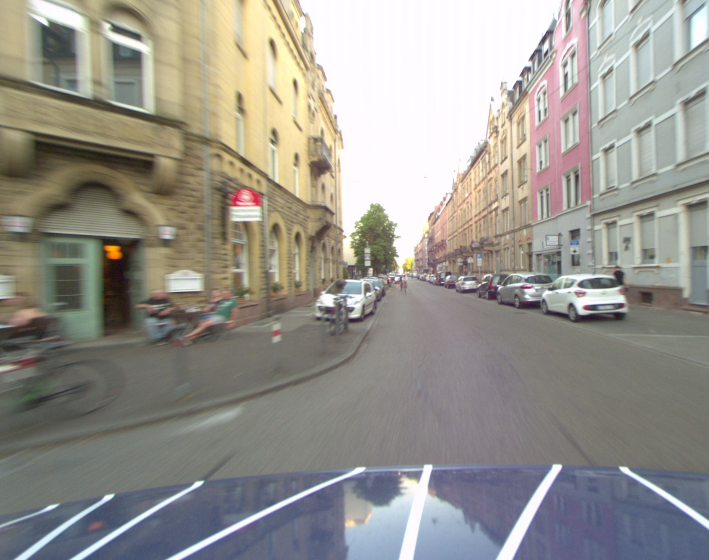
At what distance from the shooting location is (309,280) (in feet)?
70.4

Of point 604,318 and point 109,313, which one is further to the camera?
point 109,313

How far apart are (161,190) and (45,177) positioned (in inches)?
78.3

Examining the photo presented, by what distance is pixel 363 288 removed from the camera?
49.5 feet

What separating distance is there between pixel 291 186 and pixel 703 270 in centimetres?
1685

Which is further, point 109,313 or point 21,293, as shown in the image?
point 109,313

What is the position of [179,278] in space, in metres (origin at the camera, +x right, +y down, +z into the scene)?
(-4.26, -0.05, 10.77)

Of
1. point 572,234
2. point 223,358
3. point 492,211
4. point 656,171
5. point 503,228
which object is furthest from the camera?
point 492,211

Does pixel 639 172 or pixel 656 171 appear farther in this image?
pixel 639 172

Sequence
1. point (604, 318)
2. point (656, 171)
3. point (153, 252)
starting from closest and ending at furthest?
point (153, 252), point (604, 318), point (656, 171)

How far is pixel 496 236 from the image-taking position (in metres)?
36.8

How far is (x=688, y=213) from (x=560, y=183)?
10513mm

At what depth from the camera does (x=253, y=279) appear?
14253 millimetres

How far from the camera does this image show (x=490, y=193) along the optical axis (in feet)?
130

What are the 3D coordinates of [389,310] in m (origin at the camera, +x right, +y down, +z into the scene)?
(1.91, 1.53, 19.60)

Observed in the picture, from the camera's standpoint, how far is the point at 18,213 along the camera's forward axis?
9.22m

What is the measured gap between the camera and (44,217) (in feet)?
31.7

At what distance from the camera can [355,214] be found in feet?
222

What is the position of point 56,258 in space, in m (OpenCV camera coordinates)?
(-6.44, -0.49, 9.99)

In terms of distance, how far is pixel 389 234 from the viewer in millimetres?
51813

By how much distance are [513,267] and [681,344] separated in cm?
2485

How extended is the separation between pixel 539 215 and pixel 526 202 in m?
3.59

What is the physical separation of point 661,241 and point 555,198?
1044 cm
